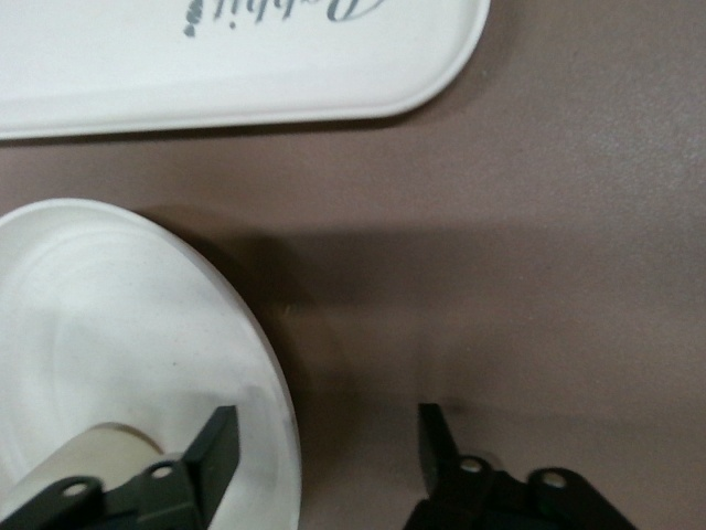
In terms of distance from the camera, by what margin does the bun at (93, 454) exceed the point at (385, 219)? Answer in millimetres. About 25 millimeters further away.
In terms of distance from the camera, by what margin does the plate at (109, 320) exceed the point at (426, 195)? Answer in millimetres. About 43 millimeters further away.
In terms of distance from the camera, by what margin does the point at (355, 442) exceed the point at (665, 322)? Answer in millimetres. About 39 millimeters further away.
